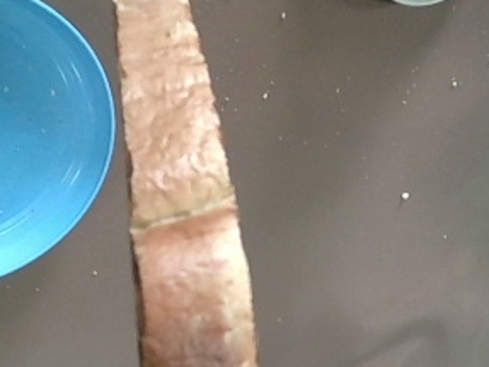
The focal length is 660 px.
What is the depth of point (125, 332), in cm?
56.7
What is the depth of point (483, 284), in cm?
91.6
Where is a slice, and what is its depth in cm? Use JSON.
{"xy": [195, 313], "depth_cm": 9.7}
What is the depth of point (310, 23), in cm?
50.9
